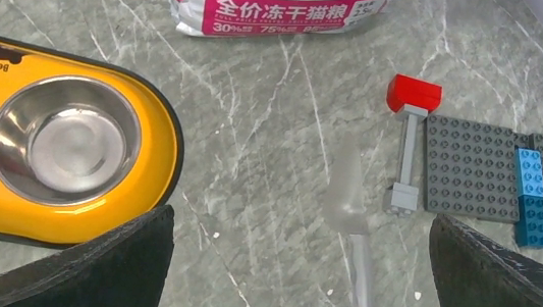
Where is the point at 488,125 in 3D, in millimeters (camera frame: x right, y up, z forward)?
(289, 37, 558)

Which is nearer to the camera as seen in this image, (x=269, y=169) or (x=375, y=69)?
(x=269, y=169)

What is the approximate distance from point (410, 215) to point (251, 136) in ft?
0.72

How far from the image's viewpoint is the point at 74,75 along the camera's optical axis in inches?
19.25

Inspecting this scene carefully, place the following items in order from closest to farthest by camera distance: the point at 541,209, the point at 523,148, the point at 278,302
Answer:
the point at 278,302 → the point at 541,209 → the point at 523,148

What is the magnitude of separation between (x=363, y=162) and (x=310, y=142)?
2.81 inches

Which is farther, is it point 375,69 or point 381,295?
point 375,69

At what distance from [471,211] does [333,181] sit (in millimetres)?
176

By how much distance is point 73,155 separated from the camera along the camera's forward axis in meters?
0.50

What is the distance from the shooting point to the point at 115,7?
0.57m

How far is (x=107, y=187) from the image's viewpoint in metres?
0.46

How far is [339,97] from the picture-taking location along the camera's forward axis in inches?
22.42

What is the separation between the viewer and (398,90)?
0.55m

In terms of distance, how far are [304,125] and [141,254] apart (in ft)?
1.43

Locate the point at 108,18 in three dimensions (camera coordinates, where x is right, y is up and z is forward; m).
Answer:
(-0.197, 0.164, 0.564)

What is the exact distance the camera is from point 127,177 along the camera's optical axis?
0.46 m

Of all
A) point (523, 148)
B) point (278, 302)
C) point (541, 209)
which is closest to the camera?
point (278, 302)

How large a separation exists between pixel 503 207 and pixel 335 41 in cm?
31.0

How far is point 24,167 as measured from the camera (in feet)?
1.55

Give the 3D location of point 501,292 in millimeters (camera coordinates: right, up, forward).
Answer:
(48, -29, 85)

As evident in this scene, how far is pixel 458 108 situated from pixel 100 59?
18.31 inches

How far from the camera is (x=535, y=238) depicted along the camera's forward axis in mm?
509

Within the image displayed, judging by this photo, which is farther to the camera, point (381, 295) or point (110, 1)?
point (110, 1)
